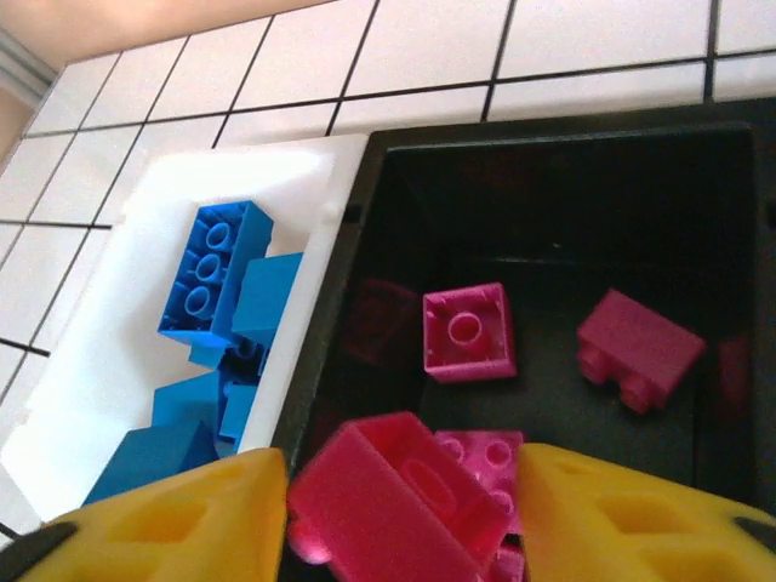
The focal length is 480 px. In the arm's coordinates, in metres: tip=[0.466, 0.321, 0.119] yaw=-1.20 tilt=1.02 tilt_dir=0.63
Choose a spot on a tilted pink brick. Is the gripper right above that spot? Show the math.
Tilted pink brick: pixel (388, 503)
Spot straight below the gripper: (398, 472)
Error right in the image ≈ 0.002 m
Error up in the image ≈ -0.006 m
Image right, in the arm's axes = (cos(yaw), sin(yaw)) = (cos(-1.20), sin(-1.20)) = (0.362, -0.932)
Image up, in the arm's axes = (-sin(yaw), cos(yaw)) = (0.932, 0.362)
Move = error right × image right + error up × image up = 0.002 × (0.362, -0.932) + (-0.006) × (0.932, 0.362) = (-0.005, -0.004) m
Target = tip + move = (0.466, 0.321) + (-0.005, -0.004) = (0.461, 0.317) m
Distance to move = √((-0.005)² + (-0.004)²) = 0.006 m
Lined up (within 0.02 m)? 0.006 < 0.02, so yes
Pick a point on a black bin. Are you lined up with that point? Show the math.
Black bin: pixel (558, 182)
Spot straight below the gripper: (398, 472)
Error right in the image ≈ 0.042 m
Error up in the image ≈ 0.089 m
Image right, in the arm's axes = (cos(yaw), sin(yaw)) = (cos(-1.20), sin(-1.20)) = (0.362, -0.932)
Image up, in the arm's axes = (-sin(yaw), cos(yaw)) = (0.932, 0.362)
Move = error right × image right + error up × image up = 0.042 × (0.362, -0.932) + 0.089 × (0.932, 0.362) = (0.098, -0.007) m
Target = tip + move = (0.466, 0.321) + (0.098, -0.007) = (0.564, 0.314) m
Distance to move = √(0.098² + (-0.007)²) = 0.098 m
Lined up (within 0.02 m)? 0.098 ≥ 0.02, so no
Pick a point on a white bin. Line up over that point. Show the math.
White bin: pixel (303, 170)
Spot straight below the gripper: (398, 472)
Error right in the image ≈ -0.046 m
Error up in the image ≈ 0.118 m
Image right, in the arm's axes = (cos(yaw), sin(yaw)) = (cos(-1.20), sin(-1.20)) = (0.362, -0.932)
Image up, in the arm's axes = (-sin(yaw), cos(yaw)) = (0.932, 0.362)
Move = error right × image right + error up × image up = -0.046 × (0.362, -0.932) + 0.118 × (0.932, 0.362) = (0.093, 0.086) m
Target = tip + move = (0.466, 0.321) + (0.093, 0.086) = (0.559, 0.407) m
Distance to move = √(0.093² + 0.086²) = 0.127 m
Lined up before the move (within 0.02 m)? 0.127 ≥ 0.02, so no
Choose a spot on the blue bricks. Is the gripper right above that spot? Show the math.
Blue bricks: pixel (212, 261)
Spot straight below the gripper: (398, 472)
Error right in the image ≈ -0.105 m
Error up in the image ≈ 0.103 m
Image right, in the arm's axes = (cos(yaw), sin(yaw)) = (cos(-1.20), sin(-1.20)) = (0.362, -0.932)
Image up, in the arm's axes = (-sin(yaw), cos(yaw)) = (0.932, 0.362)
Move = error right × image right + error up × image up = -0.105 × (0.362, -0.932) + 0.103 × (0.932, 0.362) = (0.058, 0.135) m
Target = tip + move = (0.466, 0.321) + (0.058, 0.135) = (0.524, 0.456) m
Distance to move = √(0.058² + 0.135²) = 0.147 m
Lined up (within 0.02 m)? 0.147 ≥ 0.02, so no
